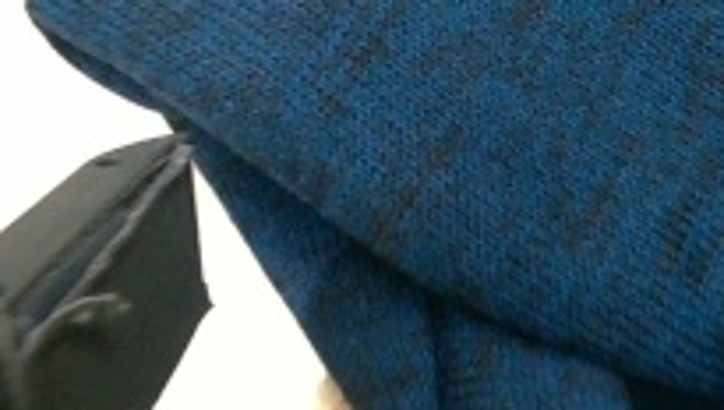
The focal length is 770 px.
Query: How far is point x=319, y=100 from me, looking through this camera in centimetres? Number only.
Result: 12.9
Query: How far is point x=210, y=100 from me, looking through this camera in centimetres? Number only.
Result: 13.2
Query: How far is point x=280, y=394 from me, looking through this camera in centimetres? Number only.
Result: 13.3
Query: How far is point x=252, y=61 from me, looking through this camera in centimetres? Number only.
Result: 13.3
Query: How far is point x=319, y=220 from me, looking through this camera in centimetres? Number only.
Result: 13.4
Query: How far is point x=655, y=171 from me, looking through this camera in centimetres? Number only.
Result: 11.9
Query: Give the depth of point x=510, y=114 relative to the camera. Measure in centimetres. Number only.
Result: 12.6
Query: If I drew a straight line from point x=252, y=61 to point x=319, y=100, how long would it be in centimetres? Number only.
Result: 1.4
